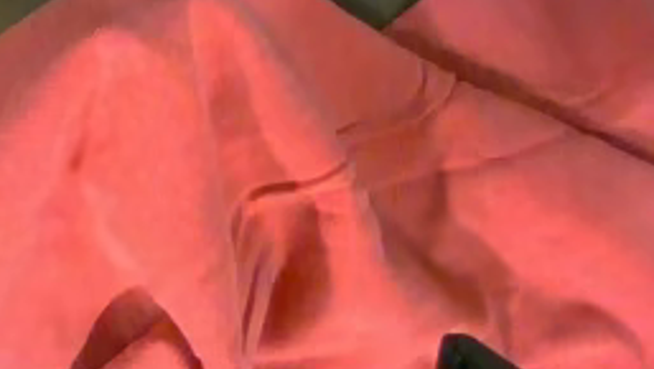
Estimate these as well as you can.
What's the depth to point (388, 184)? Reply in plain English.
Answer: The distance from the camera to point (388, 184) comes out to 0.27 m.
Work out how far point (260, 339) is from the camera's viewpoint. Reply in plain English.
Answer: Relative to the camera, point (260, 339) sits at a depth of 0.24 m.
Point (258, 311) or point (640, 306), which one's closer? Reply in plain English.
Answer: When point (640, 306) and point (258, 311) are compared by distance to the camera, the closer is point (258, 311).
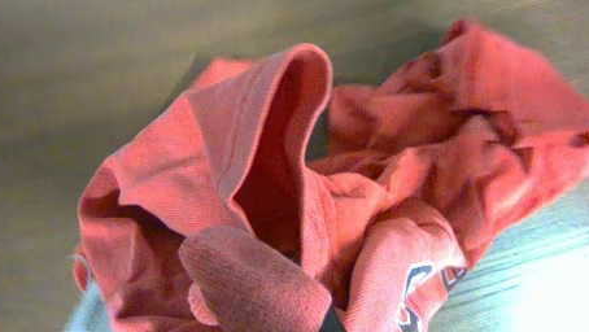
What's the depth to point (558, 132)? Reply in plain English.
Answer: The distance from the camera to point (558, 132) comes out to 0.37 m.
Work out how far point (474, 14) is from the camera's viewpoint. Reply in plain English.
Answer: Relative to the camera, point (474, 14) sits at a depth of 0.44 m.
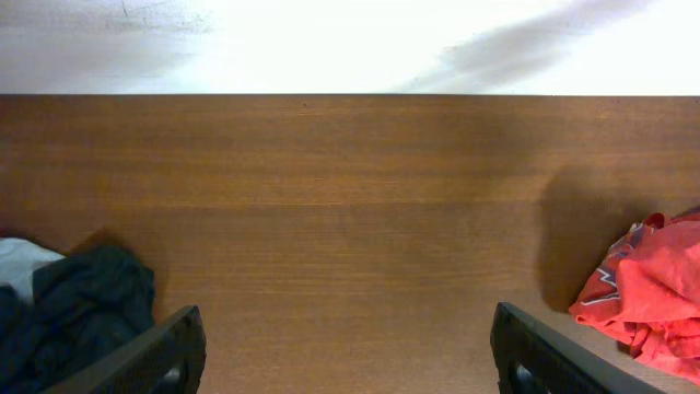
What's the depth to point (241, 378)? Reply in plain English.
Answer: The distance from the camera to point (241, 378) comes out to 0.37 m.
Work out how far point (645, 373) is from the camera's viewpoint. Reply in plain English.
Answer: Relative to the camera, point (645, 373) sits at a depth of 0.40 m.
